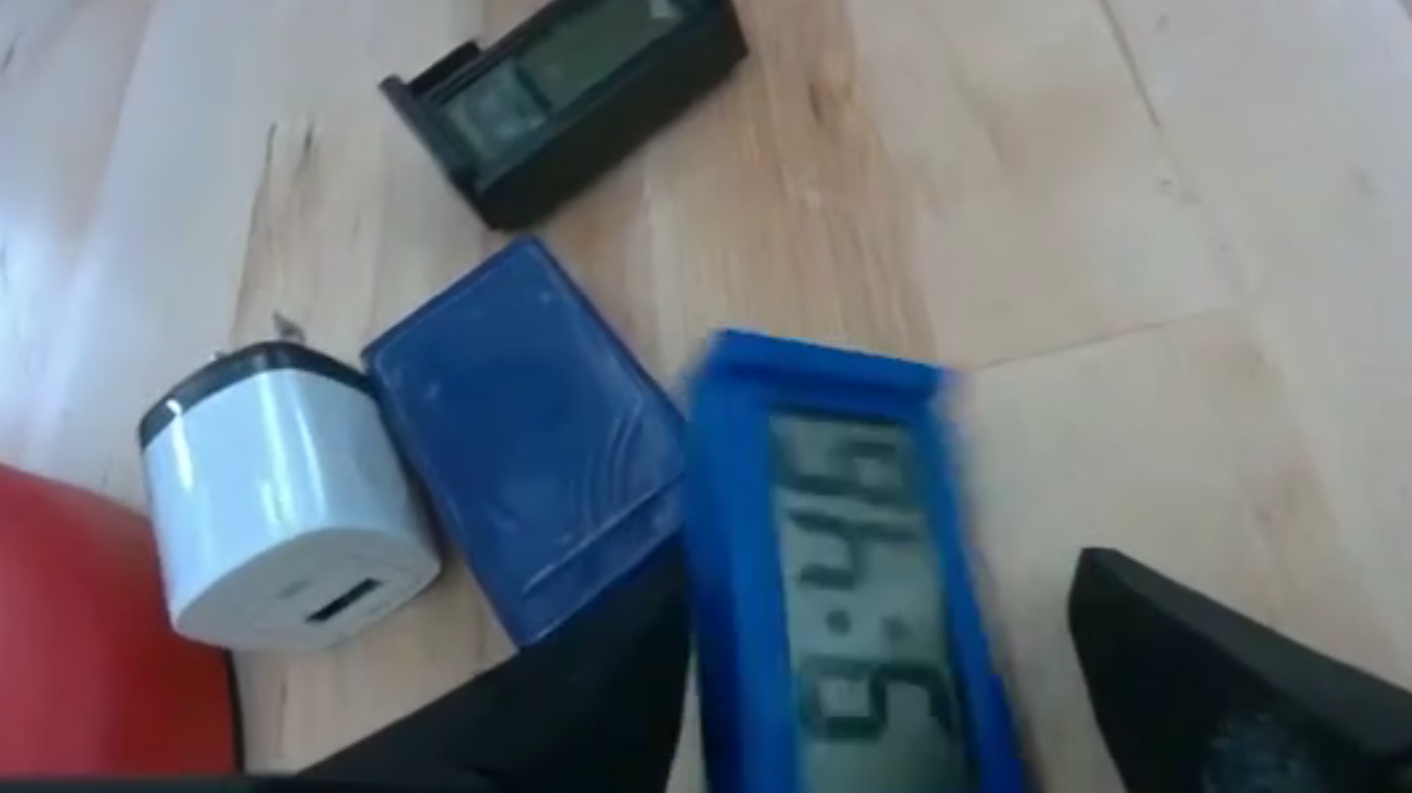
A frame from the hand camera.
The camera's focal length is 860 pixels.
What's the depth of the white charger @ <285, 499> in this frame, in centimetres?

roughly 11.0 centimetres

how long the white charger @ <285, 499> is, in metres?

roughly 0.044 metres

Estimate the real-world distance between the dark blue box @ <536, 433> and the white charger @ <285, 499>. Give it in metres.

roughly 0.032 metres

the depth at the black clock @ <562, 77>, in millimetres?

roughly 154 millimetres

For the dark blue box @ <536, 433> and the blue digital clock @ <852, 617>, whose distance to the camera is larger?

the dark blue box

